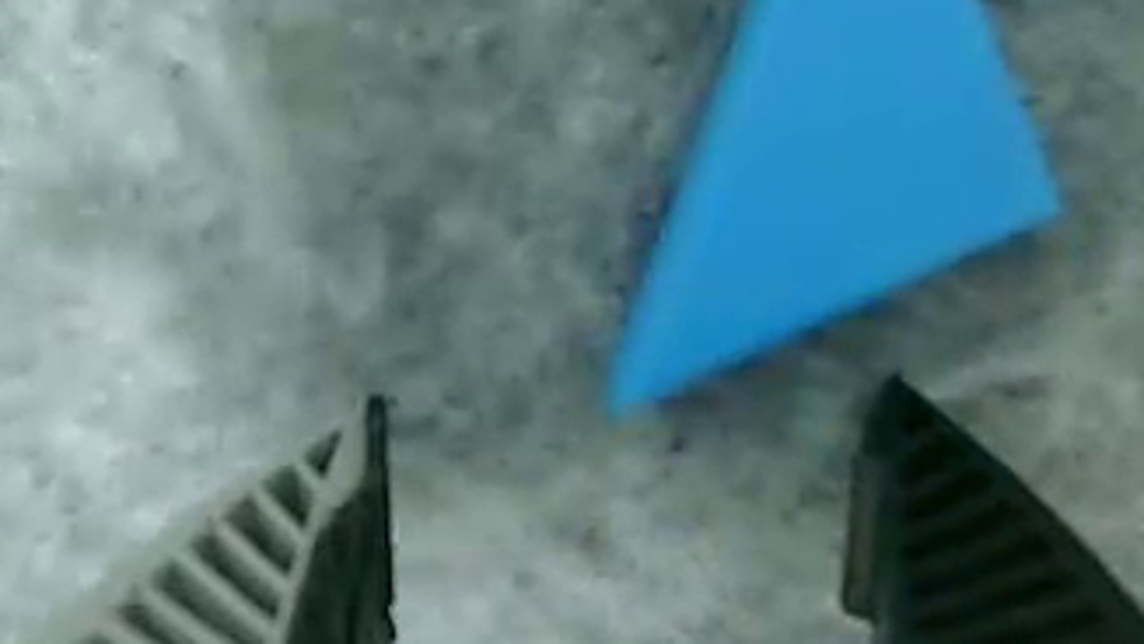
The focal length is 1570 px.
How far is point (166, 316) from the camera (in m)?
0.118
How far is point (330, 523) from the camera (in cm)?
10.4
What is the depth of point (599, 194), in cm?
11.7
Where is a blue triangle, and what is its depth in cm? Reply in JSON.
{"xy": [848, 103], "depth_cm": 10.7}
